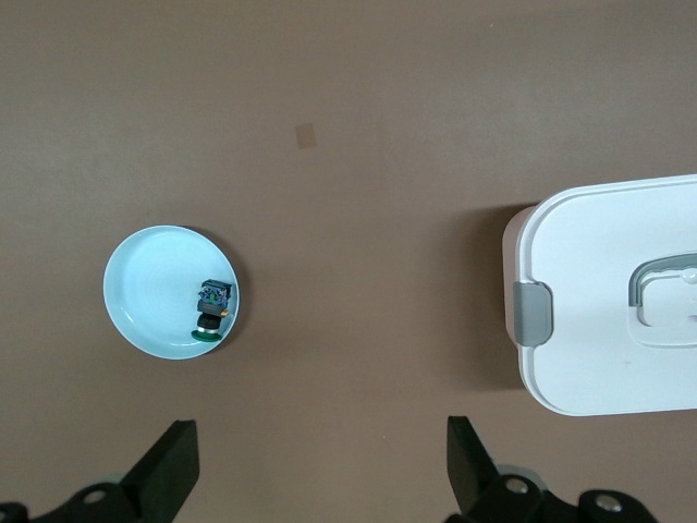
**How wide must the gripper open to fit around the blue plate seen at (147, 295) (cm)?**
about 18.4 centimetres

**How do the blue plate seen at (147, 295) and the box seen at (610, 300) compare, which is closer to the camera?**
the box

